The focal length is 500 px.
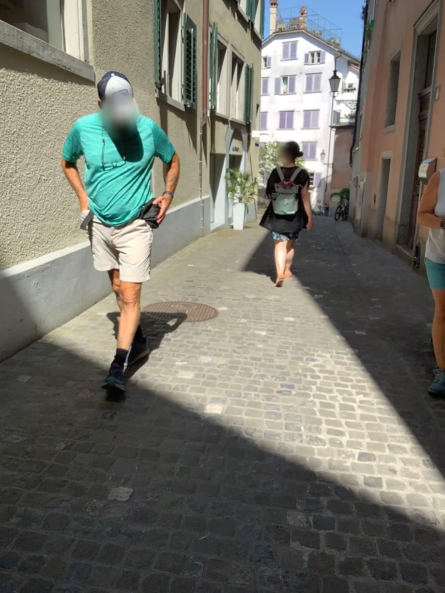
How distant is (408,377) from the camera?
10.9 feet

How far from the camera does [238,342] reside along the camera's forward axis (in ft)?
12.4

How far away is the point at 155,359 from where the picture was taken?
3.40 m

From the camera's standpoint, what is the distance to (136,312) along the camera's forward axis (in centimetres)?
326

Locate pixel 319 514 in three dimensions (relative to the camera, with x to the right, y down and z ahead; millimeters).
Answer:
(381, 868, 1960)

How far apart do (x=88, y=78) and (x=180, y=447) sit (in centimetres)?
335

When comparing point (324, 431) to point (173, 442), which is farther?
point (324, 431)

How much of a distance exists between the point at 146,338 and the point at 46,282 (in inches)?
33.4

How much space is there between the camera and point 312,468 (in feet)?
7.42

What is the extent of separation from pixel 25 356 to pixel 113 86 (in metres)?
1.82

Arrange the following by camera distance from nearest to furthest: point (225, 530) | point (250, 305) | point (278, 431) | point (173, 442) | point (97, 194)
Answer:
point (225, 530)
point (173, 442)
point (278, 431)
point (97, 194)
point (250, 305)

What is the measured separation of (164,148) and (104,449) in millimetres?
1742

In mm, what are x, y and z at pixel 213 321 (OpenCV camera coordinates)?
(-87, 233, 4246)

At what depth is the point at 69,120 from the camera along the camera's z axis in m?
3.98

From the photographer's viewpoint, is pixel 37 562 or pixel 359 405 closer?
pixel 37 562

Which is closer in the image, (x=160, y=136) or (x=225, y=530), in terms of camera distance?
(x=225, y=530)

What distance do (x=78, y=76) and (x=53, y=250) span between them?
1.51 m

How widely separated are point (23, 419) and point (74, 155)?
1524 millimetres

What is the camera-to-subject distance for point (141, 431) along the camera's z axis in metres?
2.49

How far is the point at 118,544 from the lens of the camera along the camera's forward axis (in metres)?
1.74

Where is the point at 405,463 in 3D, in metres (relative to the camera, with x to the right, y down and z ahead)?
(0.86, 0.79, 2.33)

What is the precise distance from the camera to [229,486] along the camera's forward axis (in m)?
2.10

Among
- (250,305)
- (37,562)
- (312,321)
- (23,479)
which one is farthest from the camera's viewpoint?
(250,305)
